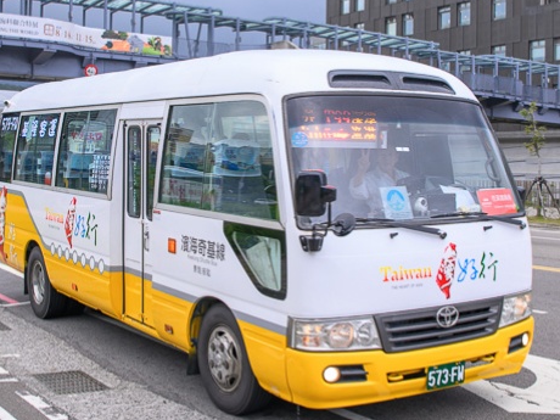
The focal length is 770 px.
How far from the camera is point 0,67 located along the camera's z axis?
3628 cm

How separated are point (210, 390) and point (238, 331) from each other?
69 centimetres

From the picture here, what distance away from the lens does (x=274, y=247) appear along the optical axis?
529cm

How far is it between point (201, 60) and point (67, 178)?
8.77ft

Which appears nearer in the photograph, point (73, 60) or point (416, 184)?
point (416, 184)

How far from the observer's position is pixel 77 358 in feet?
24.8

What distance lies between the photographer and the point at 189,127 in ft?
21.1

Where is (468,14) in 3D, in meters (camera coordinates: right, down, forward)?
(16.29, -16.97, 66.03)

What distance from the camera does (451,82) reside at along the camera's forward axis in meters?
6.29

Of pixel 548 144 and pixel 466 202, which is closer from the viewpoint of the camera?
pixel 466 202

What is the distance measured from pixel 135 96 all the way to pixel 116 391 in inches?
107

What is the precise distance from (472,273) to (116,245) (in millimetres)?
3480

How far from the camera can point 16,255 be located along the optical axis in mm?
10370

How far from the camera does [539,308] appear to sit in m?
9.73

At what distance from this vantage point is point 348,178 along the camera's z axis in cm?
533

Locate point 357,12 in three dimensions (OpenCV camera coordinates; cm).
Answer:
(778, -1982, 7660)

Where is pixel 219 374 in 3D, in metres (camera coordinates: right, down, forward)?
(-0.46, 1.24, 5.98)

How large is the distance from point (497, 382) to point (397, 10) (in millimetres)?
68945

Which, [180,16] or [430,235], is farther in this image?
[180,16]

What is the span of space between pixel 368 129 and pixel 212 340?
78.8 inches

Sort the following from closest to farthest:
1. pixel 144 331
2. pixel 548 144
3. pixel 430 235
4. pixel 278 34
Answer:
pixel 430 235 < pixel 144 331 < pixel 278 34 < pixel 548 144

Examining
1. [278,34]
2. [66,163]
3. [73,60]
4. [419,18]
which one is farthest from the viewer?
[419,18]

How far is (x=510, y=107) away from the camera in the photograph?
51839mm
